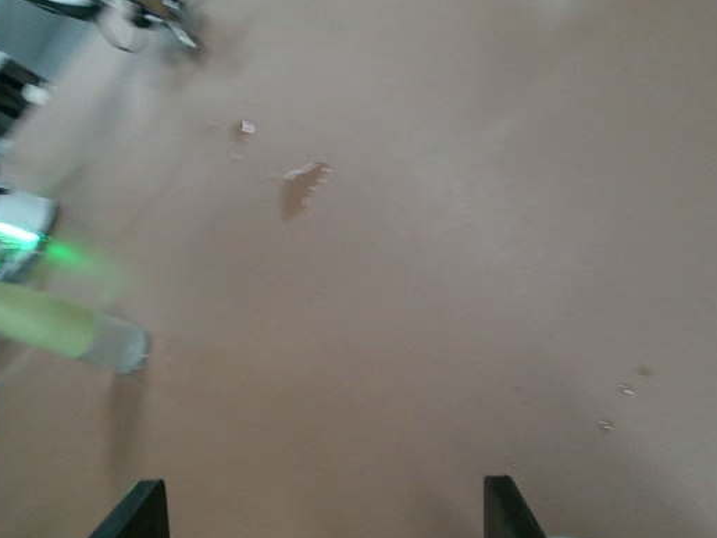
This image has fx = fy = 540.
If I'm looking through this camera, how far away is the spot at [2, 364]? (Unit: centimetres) 102.1
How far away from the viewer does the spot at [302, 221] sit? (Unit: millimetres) 686
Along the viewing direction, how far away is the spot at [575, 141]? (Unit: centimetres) 50.3
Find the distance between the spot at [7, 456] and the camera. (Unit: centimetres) 86.7
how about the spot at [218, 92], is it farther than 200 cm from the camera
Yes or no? No
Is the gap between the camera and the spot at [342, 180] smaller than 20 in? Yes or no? No
